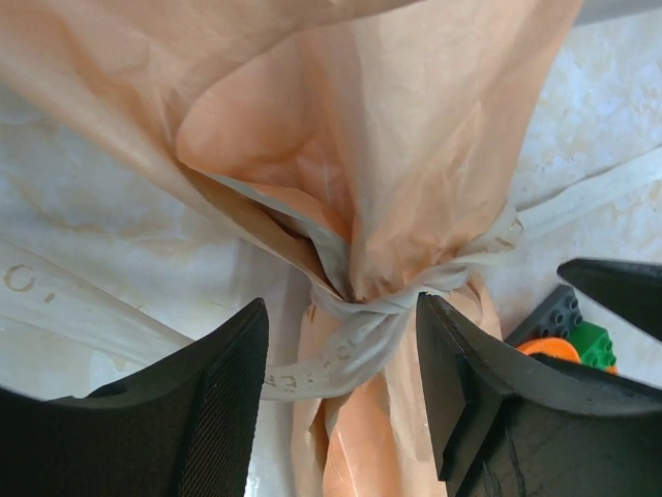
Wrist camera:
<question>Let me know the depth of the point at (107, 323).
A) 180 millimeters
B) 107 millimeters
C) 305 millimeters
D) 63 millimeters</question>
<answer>A</answer>
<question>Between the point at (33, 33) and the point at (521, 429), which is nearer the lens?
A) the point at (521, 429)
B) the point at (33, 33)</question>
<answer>A</answer>
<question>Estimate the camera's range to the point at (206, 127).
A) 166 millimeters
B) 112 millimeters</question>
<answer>A</answer>
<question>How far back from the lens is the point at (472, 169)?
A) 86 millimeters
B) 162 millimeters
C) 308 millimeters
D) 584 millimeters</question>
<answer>B</answer>
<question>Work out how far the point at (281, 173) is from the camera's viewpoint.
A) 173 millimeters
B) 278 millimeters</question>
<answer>A</answer>
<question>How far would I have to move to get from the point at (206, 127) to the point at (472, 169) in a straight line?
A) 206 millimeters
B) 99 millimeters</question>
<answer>B</answer>
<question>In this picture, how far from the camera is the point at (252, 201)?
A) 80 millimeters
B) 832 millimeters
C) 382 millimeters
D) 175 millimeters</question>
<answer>D</answer>
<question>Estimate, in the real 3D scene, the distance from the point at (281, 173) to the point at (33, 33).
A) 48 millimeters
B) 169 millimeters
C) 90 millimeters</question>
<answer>C</answer>
